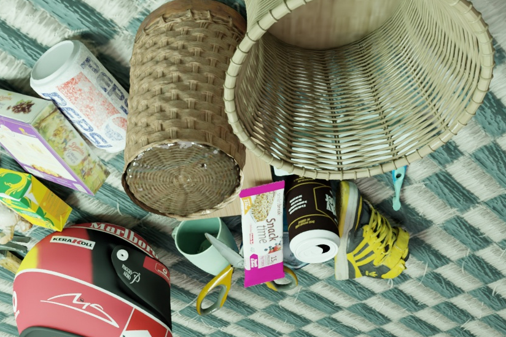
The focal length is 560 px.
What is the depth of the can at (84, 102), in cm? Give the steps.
Edge pixels: (34, 64), (124, 148)
True span ≈ 15.1 cm
Span in pixels = √((124 - 34)² + (148 - 64)²) = 123 px
Depth = focal length · true span / span in pixels = 560 · 15.1 / 123 = 68.7 cm
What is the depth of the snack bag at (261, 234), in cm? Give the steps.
Edge pixels: (261, 185), (266, 282)
True span ≈ 14.8 cm
Span in pixels = √((266 - 261)² + (282 - 185)²) = 97 px
Depth = focal length · true span / span in pixels = 560 · 14.8 / 97 = 85.4 cm
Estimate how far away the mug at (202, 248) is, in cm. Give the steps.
Edge pixels: (181, 221), (226, 266)
True span ≈ 10.6 cm
Span in pixels = √((226 - 181)² + (266 - 221)²) = 64 px
Depth = focal length · true span / span in pixels = 560 · 10.6 / 64 = 92.8 cm
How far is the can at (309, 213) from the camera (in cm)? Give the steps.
Edge pixels: (307, 177), (316, 263)
True span ≈ 12.6 cm
Span in pixels = √((316 - 307)² + (263 - 177)²) = 86 px
Depth = focal length · true span / span in pixels = 560 · 12.6 / 86 = 82.0 cm
